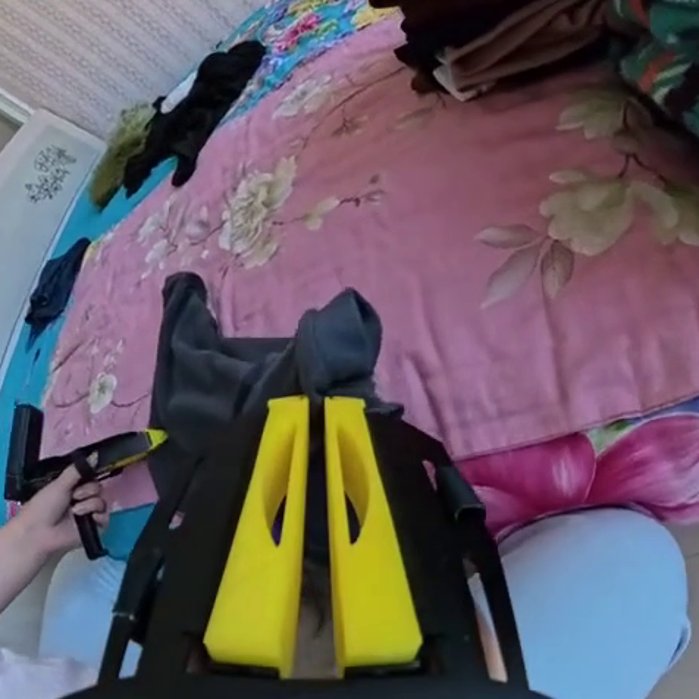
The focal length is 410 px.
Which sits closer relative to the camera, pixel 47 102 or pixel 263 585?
pixel 263 585

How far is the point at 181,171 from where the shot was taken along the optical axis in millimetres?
862

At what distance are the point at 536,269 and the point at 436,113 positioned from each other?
285 mm

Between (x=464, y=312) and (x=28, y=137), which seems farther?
(x=28, y=137)

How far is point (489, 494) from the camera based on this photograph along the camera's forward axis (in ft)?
0.934

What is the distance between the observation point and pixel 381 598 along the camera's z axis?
6.2 centimetres

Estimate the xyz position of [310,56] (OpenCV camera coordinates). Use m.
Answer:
(-0.073, -0.676, 0.820)

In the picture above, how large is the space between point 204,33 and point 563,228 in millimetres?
2081

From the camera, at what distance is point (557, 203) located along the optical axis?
0.329 metres

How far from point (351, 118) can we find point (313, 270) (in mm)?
292

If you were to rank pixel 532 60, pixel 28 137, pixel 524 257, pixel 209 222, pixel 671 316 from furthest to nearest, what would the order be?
pixel 28 137 → pixel 209 222 → pixel 532 60 → pixel 524 257 → pixel 671 316

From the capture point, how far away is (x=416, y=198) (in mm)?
421

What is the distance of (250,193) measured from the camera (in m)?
0.660

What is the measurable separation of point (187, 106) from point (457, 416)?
1161mm

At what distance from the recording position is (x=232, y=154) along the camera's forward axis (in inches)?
30.22

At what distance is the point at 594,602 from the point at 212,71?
1312mm

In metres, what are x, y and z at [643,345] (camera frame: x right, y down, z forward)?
(0.206, -0.008, 0.249)

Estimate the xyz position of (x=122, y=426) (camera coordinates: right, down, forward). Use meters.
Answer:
(-0.348, 0.113, 0.561)

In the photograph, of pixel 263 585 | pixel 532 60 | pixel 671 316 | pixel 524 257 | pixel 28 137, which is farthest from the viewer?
pixel 28 137

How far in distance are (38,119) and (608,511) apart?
2674mm

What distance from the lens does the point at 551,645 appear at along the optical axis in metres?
0.194

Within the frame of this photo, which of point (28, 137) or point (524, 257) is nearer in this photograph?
point (524, 257)

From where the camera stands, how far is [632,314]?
0.850 feet
